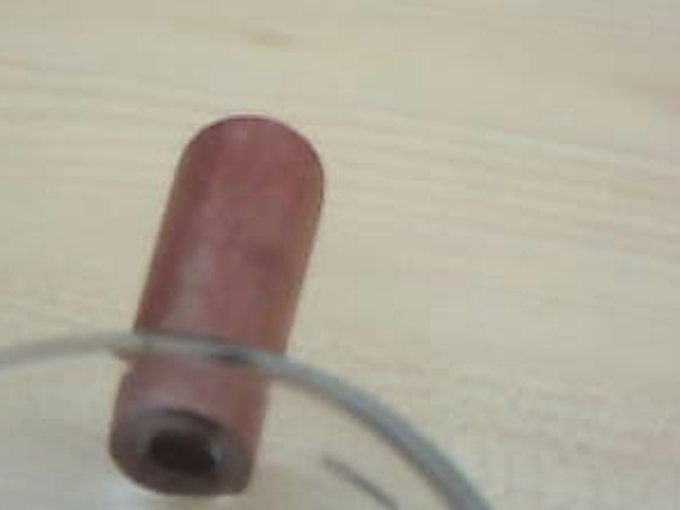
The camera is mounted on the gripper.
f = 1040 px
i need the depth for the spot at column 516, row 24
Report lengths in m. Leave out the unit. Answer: 0.245
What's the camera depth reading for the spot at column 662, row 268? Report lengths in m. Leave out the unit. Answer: 0.184
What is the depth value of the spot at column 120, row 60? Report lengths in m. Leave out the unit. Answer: 0.220
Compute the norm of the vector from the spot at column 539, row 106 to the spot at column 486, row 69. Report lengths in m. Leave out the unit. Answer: 0.016
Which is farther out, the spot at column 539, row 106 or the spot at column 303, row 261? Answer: spot at column 539, row 106
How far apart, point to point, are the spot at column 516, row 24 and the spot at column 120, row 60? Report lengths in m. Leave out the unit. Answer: 0.091
